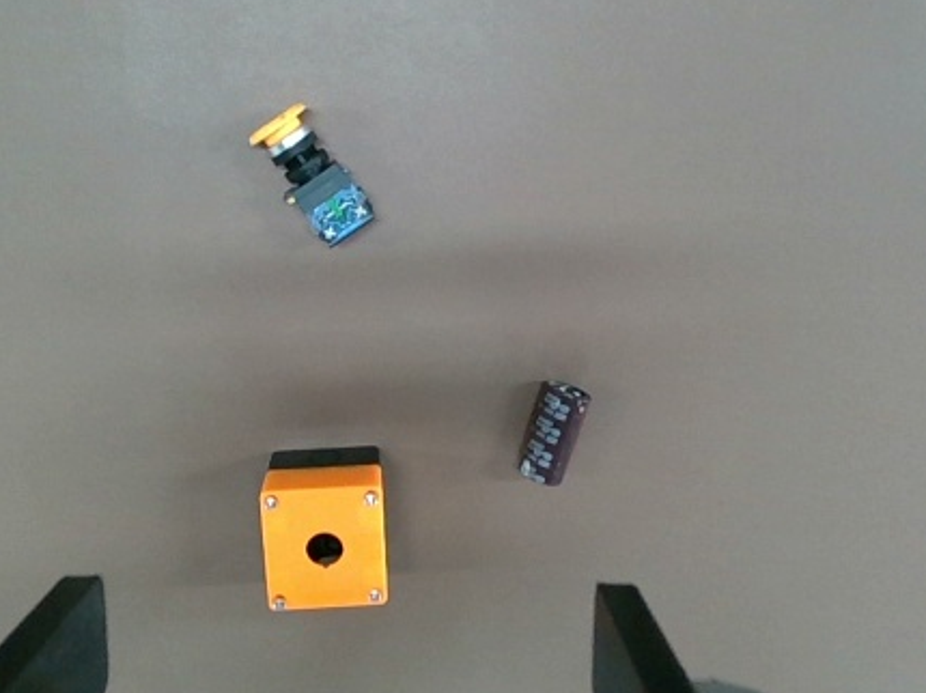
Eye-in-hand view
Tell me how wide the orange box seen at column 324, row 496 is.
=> I'd say 2.8 inches.
